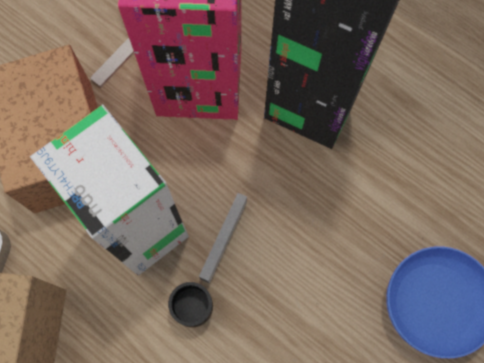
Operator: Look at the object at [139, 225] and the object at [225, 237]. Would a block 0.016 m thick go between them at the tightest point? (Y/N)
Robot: Y.
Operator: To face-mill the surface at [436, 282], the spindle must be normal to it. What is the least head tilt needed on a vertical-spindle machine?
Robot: 0 degrees.
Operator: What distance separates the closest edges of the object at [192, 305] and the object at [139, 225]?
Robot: 0.030 m.
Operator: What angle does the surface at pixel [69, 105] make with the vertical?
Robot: 90 degrees.
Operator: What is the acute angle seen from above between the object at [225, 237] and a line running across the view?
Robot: 66 degrees.
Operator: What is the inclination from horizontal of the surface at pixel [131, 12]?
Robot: 90 degrees.
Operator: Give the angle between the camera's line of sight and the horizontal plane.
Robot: 73 degrees.
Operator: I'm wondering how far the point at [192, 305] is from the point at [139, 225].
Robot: 0.118 m.
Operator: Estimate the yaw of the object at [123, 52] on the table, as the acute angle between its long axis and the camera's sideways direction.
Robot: 51 degrees.
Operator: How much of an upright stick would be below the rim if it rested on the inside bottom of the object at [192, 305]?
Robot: 0.020 m.
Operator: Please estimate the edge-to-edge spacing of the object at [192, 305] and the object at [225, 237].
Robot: 0.005 m.
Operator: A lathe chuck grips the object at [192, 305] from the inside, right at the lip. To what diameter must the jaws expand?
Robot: 0.028 m.
